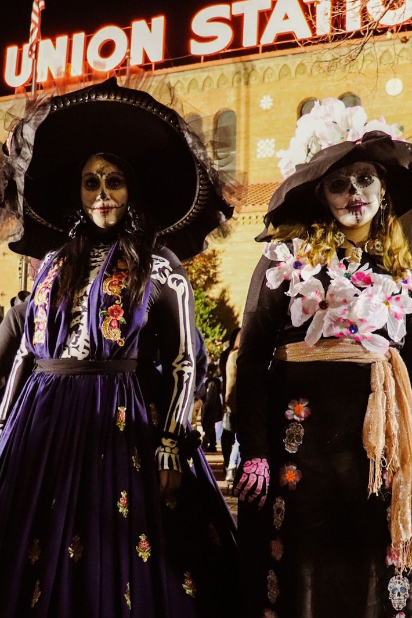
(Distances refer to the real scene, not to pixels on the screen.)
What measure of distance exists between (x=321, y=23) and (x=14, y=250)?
2243 cm

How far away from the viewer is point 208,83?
2876cm

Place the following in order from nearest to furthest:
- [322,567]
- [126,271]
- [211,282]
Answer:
[322,567]
[126,271]
[211,282]

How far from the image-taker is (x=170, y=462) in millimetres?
2632

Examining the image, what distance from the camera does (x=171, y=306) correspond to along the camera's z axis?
2.91 m

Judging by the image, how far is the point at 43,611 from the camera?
2.35 meters

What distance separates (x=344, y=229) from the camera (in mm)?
2708

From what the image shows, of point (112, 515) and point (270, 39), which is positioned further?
point (270, 39)

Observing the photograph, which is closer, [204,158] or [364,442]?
[364,442]

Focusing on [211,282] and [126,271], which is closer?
[126,271]

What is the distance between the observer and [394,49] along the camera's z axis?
2520 centimetres

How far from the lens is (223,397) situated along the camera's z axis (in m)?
12.0

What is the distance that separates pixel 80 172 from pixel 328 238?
3.75 feet

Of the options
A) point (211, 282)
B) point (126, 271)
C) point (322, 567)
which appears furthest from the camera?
point (211, 282)

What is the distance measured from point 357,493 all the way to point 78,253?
1391mm

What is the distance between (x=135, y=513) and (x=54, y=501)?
28 cm

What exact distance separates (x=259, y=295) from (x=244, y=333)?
143 mm

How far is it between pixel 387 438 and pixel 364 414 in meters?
0.11

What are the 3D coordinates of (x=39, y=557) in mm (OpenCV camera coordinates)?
(-553, 828, 2458)

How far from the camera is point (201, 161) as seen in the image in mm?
3089

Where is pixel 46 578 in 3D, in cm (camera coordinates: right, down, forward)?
(-52, 87, 239)

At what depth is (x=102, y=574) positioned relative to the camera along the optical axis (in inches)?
95.0

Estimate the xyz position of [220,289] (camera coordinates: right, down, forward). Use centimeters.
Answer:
(49, -65, 2618)
